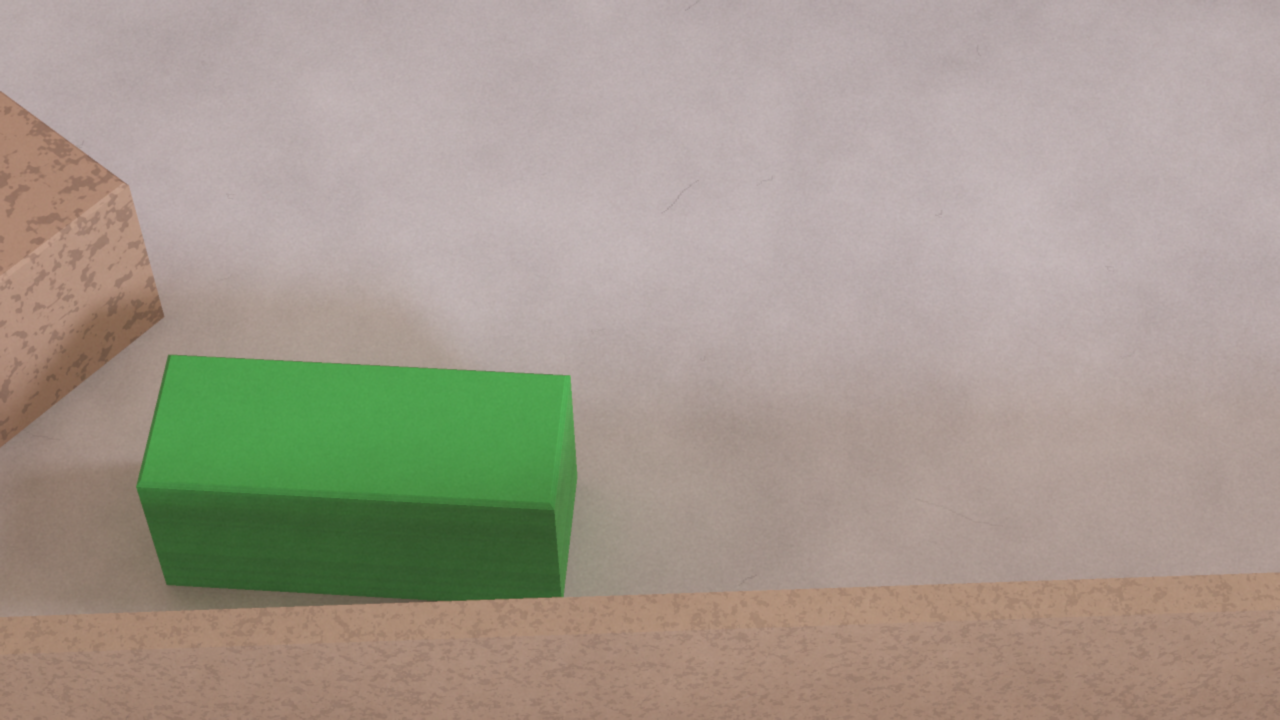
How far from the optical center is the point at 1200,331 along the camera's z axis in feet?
1.87

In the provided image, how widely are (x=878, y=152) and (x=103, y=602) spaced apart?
0.21 meters

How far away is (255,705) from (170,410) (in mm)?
84

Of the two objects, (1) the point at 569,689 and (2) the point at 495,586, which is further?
(2) the point at 495,586

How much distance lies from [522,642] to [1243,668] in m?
0.13

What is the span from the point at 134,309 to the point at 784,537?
6.08 inches

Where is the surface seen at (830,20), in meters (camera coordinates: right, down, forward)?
(0.047, -0.084, 0.633)

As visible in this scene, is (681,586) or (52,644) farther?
(681,586)

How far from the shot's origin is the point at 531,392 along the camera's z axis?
516 millimetres

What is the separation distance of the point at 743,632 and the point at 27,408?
19.5cm

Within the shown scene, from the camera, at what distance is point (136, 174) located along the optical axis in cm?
60.6

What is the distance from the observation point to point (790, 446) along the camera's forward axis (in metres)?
0.55

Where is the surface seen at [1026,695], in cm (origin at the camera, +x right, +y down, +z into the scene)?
(7.0, 6.1, 46.0)

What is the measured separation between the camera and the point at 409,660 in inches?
17.49

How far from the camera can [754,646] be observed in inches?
17.48

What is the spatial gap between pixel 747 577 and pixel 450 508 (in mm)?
70

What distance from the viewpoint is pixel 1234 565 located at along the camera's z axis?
0.53 meters

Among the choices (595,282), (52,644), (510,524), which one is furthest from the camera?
(595,282)

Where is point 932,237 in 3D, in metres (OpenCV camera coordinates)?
(0.068, -0.028, 0.589)

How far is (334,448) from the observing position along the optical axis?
0.51m

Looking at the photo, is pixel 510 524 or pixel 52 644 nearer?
pixel 52 644

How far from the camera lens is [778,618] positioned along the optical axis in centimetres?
44.0

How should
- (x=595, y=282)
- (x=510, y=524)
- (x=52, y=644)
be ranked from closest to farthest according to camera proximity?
(x=52, y=644) → (x=510, y=524) → (x=595, y=282)
